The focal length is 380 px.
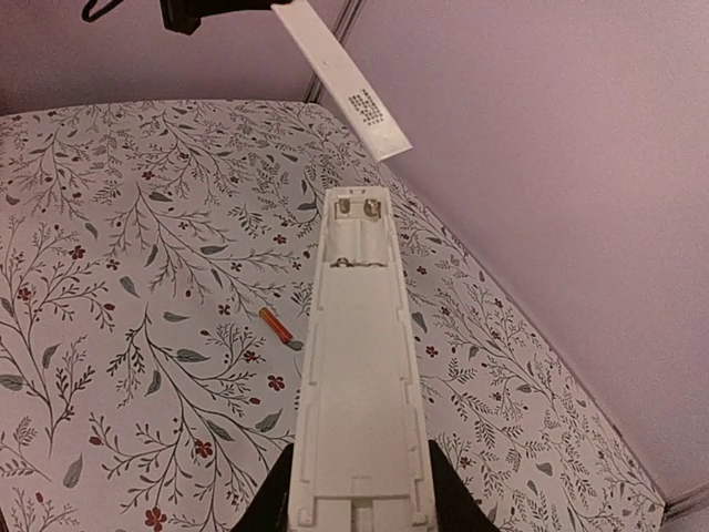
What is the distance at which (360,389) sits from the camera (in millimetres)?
84

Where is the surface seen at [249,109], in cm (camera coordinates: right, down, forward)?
(-21.1, -30.7, 69.0)

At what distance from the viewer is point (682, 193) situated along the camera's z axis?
39.0 cm

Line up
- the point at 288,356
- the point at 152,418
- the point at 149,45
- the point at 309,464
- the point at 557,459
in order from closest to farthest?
the point at 309,464 → the point at 152,418 → the point at 288,356 → the point at 557,459 → the point at 149,45

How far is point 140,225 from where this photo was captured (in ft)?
1.29

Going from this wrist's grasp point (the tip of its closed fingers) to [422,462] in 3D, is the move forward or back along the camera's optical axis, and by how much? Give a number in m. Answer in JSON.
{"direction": "back", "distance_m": 0.024}

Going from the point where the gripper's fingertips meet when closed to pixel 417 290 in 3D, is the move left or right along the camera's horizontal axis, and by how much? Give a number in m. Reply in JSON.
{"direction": "right", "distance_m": 0.083}

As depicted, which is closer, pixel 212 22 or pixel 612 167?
pixel 612 167

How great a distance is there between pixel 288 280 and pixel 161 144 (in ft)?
1.00

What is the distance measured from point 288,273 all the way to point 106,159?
1.025 ft

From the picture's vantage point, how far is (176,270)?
1.234 ft

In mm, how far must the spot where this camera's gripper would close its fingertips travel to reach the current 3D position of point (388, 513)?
33

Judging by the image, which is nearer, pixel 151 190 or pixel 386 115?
pixel 386 115

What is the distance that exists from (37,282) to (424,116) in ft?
2.20

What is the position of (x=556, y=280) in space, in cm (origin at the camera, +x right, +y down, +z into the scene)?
(33.0, 2.8, 56.4)

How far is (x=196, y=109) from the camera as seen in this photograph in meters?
0.61

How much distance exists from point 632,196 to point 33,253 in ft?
2.53

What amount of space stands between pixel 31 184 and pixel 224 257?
287mm

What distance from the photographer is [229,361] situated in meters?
0.34

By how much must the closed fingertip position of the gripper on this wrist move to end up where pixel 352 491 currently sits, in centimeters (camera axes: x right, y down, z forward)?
(-0.2, -0.9, -3.0)

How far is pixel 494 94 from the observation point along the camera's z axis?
57.2cm

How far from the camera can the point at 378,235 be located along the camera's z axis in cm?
14.4

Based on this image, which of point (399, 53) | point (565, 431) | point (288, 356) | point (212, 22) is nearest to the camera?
point (288, 356)

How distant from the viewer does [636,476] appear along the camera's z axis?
1.413 ft

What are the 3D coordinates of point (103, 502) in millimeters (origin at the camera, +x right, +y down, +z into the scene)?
(-190, 179, 200)

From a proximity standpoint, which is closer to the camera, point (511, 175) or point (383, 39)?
point (511, 175)

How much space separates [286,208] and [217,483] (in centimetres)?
36.8
